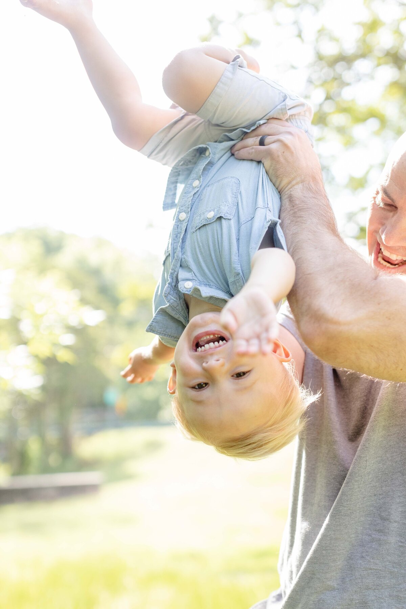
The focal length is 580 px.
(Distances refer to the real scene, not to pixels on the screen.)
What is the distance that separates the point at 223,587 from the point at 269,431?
5.50 meters

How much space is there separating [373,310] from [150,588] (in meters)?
6.43

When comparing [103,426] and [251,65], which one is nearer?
[251,65]

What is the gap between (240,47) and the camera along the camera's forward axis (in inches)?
262

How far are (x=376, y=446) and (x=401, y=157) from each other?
2.68 feet

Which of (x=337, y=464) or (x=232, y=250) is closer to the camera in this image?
(x=232, y=250)

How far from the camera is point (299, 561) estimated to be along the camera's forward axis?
176 centimetres

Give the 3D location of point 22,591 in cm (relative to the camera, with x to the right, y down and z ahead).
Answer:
(-191, 305, 613)

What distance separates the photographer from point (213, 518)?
11297 mm

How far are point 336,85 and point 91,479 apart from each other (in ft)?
39.8

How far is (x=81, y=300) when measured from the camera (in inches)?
766

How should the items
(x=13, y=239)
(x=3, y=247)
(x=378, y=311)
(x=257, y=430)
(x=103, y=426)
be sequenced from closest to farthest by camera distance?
(x=378, y=311) → (x=257, y=430) → (x=3, y=247) → (x=13, y=239) → (x=103, y=426)

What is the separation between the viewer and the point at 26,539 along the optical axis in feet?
35.7

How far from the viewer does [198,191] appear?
1579mm

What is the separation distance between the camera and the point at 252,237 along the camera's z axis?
141 cm

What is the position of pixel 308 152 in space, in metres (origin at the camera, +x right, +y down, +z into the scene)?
(0.29, -0.41, 1.58)

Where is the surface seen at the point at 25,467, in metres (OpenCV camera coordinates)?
(-6.02, 5.55, 19.66)

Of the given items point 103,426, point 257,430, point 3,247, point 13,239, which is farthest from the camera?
point 103,426

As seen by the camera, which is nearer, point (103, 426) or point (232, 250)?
point (232, 250)

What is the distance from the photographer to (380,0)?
6656mm

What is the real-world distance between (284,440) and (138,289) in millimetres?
6062

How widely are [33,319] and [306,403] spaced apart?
8.74 feet

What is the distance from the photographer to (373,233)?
179 cm
